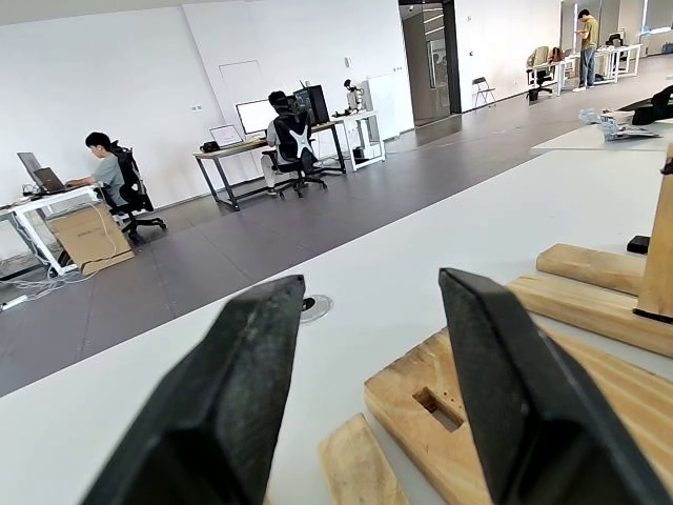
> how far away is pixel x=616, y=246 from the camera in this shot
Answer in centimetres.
approx. 35.2 cm
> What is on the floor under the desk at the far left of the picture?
It is a brown cardboard box.
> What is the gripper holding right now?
The gripper isn't holding anything; its jaws are open.
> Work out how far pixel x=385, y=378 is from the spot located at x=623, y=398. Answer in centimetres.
approx. 13.6 cm
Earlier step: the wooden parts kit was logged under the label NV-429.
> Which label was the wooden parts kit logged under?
The wooden parts kit was logged under the label NV-429.
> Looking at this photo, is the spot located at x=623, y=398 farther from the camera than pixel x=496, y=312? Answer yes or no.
yes
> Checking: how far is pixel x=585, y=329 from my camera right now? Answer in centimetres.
approx. 24.8 cm
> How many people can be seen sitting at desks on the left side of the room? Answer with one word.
Two
